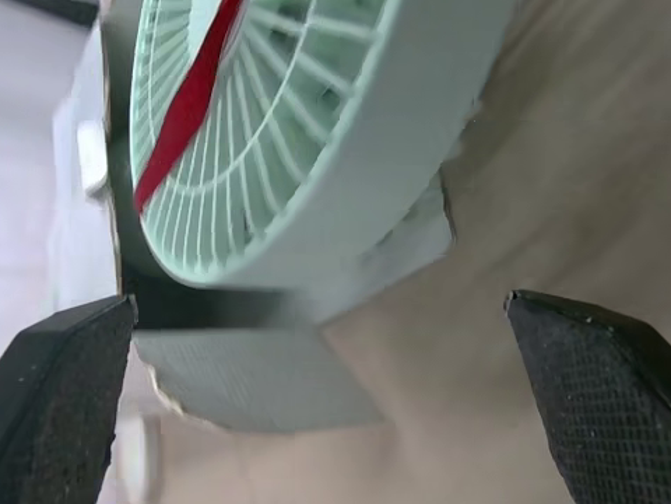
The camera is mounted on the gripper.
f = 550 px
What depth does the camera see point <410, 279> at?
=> Around 0.187 m.
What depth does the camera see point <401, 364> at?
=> Around 0.188 m.
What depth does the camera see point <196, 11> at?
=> Around 0.163 m.
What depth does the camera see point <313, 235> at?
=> Around 0.108 m.
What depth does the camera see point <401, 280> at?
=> Around 0.190 m.
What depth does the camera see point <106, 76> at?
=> Around 0.220 m.
